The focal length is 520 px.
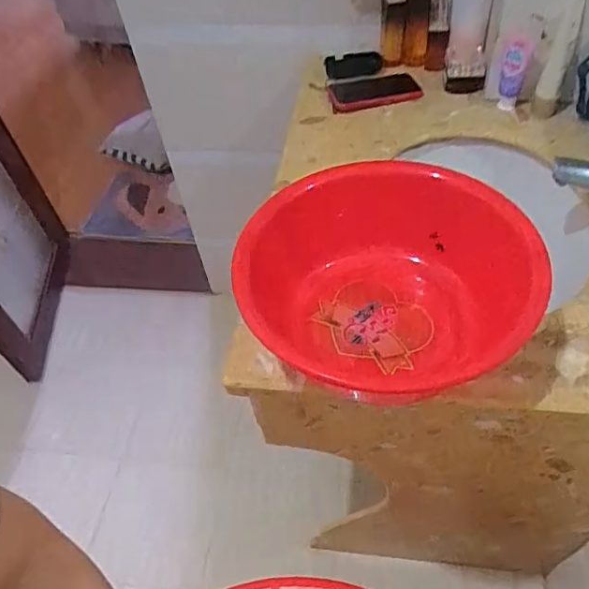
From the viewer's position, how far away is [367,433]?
27.64 inches

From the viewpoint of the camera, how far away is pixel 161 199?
2160 millimetres

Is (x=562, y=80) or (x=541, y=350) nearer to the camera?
(x=541, y=350)

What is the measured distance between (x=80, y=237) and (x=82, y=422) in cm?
93.1

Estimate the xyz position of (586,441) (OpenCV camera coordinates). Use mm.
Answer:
(367, 185, 640)

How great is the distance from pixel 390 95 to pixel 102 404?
1.206m

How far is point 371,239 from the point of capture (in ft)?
2.303

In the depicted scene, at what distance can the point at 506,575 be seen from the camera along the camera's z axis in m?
1.147

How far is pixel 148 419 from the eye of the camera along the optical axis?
1.575 meters

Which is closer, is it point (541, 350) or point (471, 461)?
point (541, 350)

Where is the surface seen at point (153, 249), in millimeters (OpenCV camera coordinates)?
(-553, -173, 2079)

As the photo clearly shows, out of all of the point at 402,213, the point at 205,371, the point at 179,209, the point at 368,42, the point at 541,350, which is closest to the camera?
the point at 541,350

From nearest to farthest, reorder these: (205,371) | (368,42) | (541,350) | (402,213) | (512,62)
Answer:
(541,350), (402,213), (512,62), (368,42), (205,371)

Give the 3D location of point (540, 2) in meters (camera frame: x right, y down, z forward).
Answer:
(0.390, -0.460, 0.839)

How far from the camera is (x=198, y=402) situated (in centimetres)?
159.5

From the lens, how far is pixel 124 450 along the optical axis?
153.5cm

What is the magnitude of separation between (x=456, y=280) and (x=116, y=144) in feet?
6.893

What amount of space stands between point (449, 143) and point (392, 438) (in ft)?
1.772

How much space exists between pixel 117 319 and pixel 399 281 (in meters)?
1.313

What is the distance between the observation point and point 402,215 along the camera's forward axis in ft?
2.229

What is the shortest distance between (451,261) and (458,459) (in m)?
0.290

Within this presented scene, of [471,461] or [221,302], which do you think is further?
[221,302]

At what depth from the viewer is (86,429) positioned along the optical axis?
155.7 cm
